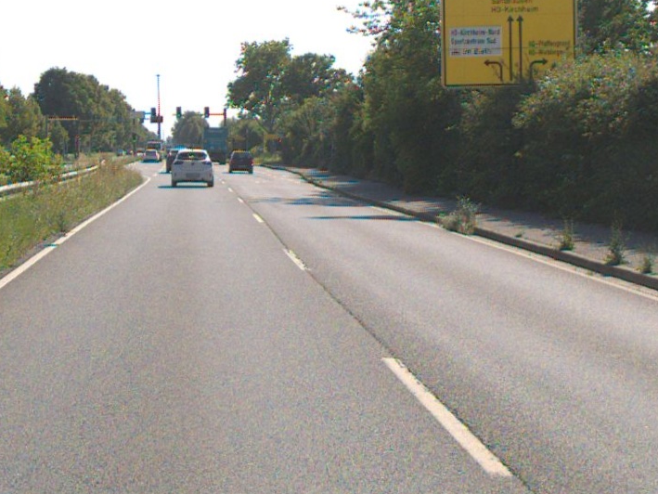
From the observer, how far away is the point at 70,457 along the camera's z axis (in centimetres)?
756

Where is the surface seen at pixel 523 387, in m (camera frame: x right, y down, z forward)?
(1.27, 0.87, 9.99)

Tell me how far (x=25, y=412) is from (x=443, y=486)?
2.86 metres

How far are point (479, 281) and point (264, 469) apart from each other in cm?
1082

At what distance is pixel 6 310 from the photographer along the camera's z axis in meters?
13.9

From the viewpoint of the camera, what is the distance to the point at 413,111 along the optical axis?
5034 centimetres

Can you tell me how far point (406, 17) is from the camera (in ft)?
158

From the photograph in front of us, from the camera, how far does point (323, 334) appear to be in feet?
41.3

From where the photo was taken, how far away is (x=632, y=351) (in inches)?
472

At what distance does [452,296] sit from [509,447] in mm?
7993

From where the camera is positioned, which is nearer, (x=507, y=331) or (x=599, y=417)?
(x=599, y=417)

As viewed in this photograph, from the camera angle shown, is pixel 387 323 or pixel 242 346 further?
pixel 387 323

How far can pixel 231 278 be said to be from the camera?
700 inches

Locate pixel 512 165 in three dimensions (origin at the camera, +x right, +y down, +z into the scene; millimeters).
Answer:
(4598, -1944, 38025)

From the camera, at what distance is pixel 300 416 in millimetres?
8905

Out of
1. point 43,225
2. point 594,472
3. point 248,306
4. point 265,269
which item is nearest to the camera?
point 594,472

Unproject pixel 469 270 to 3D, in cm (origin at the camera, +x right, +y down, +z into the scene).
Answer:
(180, 28, 1952)

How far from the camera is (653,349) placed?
40.0 feet

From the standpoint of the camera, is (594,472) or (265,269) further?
(265,269)

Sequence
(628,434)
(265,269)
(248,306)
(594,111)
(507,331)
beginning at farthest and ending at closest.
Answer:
(594,111) > (265,269) > (248,306) > (507,331) > (628,434)

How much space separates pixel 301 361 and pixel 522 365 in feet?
5.30

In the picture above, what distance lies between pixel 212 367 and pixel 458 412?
222 cm

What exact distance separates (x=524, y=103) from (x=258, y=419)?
27743 millimetres
